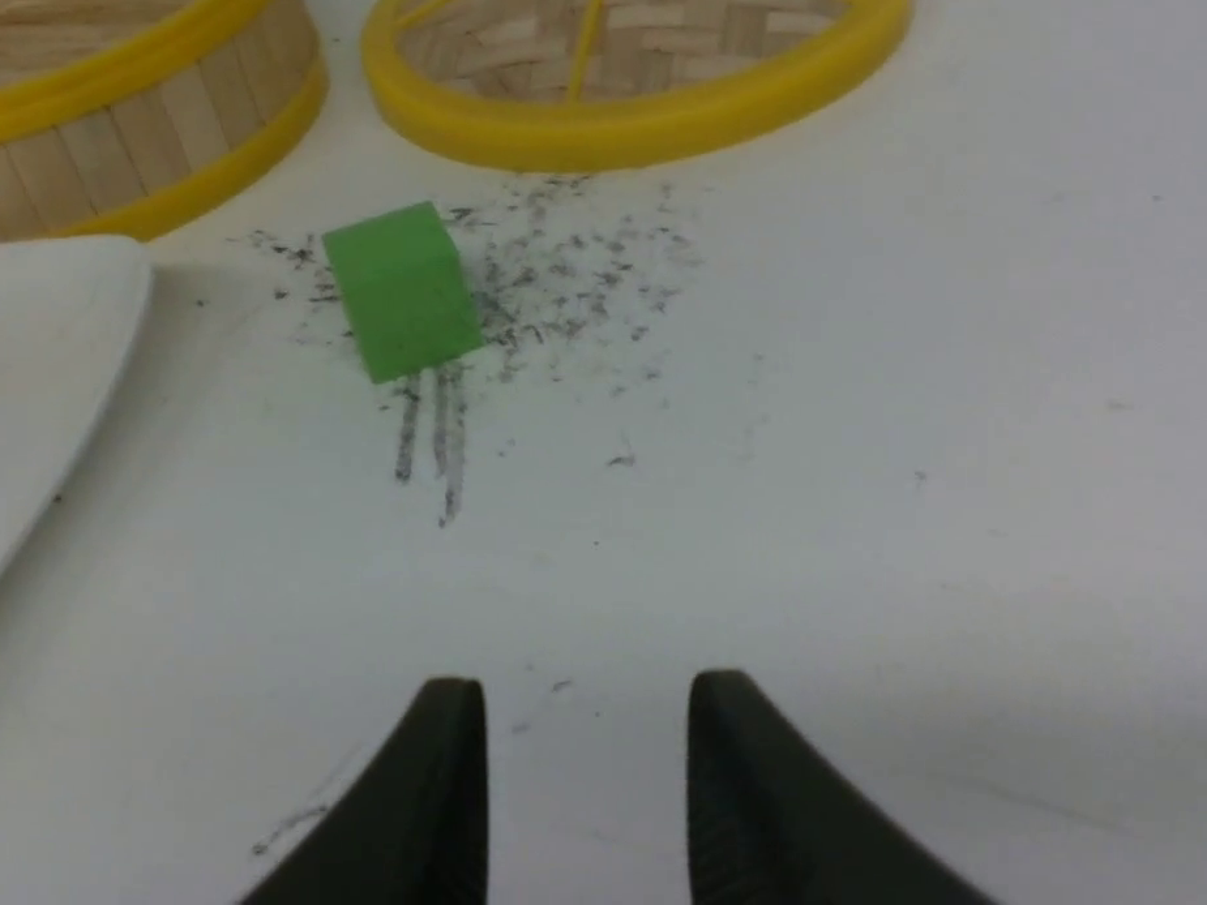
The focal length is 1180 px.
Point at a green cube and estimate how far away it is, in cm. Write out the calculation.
Pixel: (394, 257)
Edge pixels: (379, 215), (429, 366)
Size in pixels = √((429 - 379)² + (366 - 215)²) = 159 px
Real size ≈ 4.7 cm
Distance = focal length · real size / size in pixels = 1180 · 4.7 / 159 = 34.9 cm
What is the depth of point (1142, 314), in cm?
31.3
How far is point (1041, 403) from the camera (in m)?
0.296
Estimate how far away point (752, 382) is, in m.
0.321
